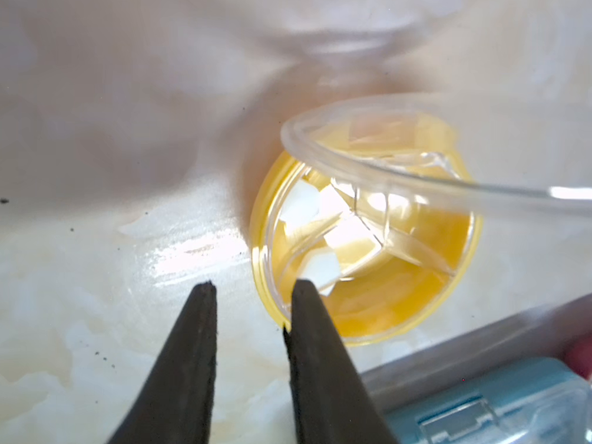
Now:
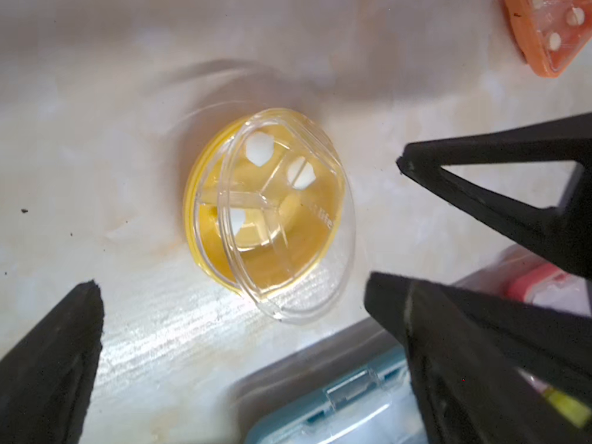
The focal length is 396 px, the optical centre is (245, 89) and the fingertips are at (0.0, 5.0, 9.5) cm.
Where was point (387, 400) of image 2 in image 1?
[508, 439]
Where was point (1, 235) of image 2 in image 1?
out of view
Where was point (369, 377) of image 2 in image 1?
[481, 411]
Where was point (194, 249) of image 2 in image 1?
[258, 271]
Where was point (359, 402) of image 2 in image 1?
[469, 440]
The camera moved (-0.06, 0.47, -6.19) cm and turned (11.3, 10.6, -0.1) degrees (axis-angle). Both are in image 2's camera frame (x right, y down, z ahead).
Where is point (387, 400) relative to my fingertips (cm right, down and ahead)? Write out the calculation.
Match in image 1: (508, 439)
Lens distortion: small
Corrected for the turn = (508, 439) rotated by (-11.3, -10.6, 0.1) degrees = (455, 555)
Shift in y = 555 − 400 = 155 px
Pixels from centre = 555 − 89 = 466 px
Depth = (focal length × move down − pixels from centre × move ahead) / shift = (396 × 0.47 − 466 × (-6.19)) / 155 = (186.12 − (-2884.54)) / 155 = 3070.66 / 155 = 19.8 cm
Right of the camera ≈ 7.1 cm
Down from the camera ≈ 14.6 cm
Offset = (right, down, depth) − fingertips = (7.1, 14.6, 19.8) − (0.0, 5.0, 9.5) = (7.1, 9.6, 10.3) cm
Between the fingers? no
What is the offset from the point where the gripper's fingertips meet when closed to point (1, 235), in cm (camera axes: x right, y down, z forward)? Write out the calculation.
Match in image 1: out of view, so can't triangulate
Depth ≈ 14.4 cm
Right of the camera ≈ -8.9 cm
Down from the camera ≈ 5.0 cm
Offset = (right, down, depth) − fingertips = (-8.9, 5.0, 14.4) − (0.0, 5.0, 9.5) = (-8.9, 0.0, 4.9) cm
Between the fingers? no
